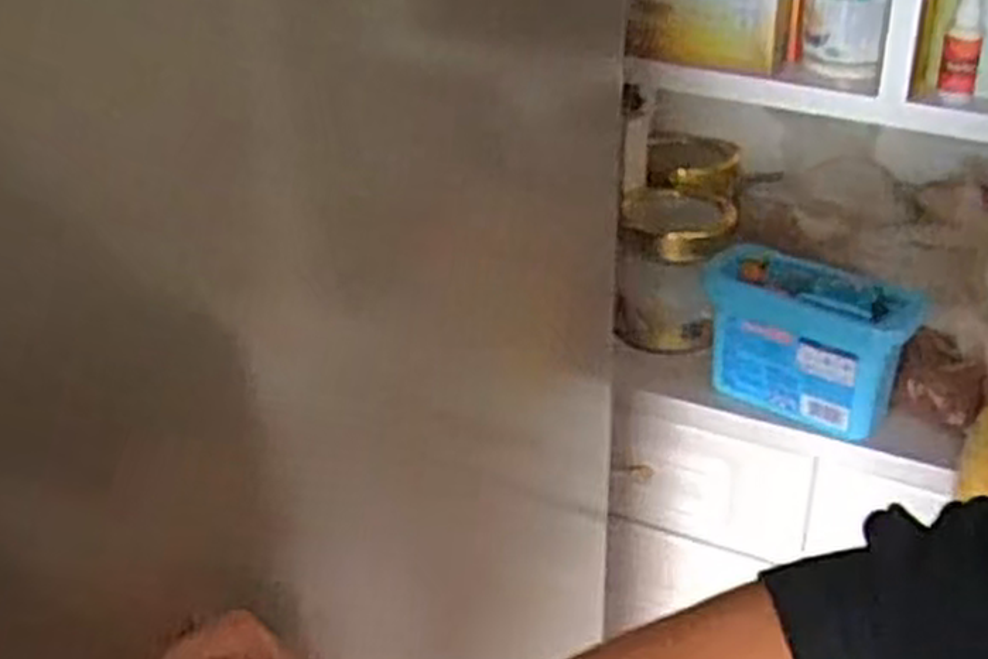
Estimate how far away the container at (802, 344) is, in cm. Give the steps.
Opposite edges: (706, 276), (908, 344)
Physical span ≈ 18.1 cm
Span in the image = √((908 − 706)² + (344 − 276)²) = 213 px
Focal length ≈ 1120 px
Distance from the camera = focal length × physical span ÷ span in the image = 1120 × 18.1 ÷ 213 = 95.2 cm
